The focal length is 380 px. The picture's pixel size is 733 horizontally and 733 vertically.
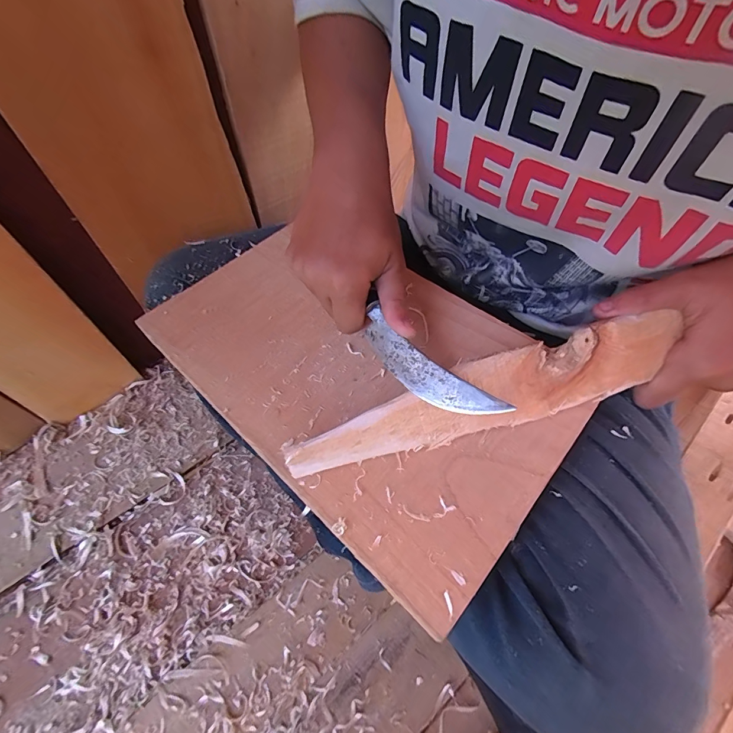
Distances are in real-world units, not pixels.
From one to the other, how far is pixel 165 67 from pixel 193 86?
1.03 inches

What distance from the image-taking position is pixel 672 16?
6.25 inches

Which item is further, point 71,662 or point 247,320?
point 71,662

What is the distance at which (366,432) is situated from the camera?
0.779 feet

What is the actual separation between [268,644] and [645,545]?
348 millimetres

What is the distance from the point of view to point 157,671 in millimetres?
364

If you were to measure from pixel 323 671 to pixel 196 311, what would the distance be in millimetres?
364

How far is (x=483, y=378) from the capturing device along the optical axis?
24.5cm

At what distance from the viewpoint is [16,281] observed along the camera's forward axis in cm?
36.5

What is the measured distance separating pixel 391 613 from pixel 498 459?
25.4cm

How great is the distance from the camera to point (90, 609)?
0.394 metres

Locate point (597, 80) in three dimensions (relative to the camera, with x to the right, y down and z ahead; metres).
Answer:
(0.117, -0.145, 0.192)

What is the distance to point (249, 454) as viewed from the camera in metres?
0.484

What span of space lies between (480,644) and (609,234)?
272 mm

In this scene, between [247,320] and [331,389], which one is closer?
[331,389]

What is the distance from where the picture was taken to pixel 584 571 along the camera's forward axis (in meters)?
0.215

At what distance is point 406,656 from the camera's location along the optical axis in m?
0.376

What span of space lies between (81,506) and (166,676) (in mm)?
210

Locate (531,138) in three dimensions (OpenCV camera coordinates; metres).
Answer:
(0.102, -0.141, 0.234)

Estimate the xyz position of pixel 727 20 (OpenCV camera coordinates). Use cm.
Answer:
(14.5, -13.9, 15.2)

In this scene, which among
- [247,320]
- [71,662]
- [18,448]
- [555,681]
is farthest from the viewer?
[18,448]

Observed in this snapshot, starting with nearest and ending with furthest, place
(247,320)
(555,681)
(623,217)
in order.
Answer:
(555,681) < (623,217) < (247,320)
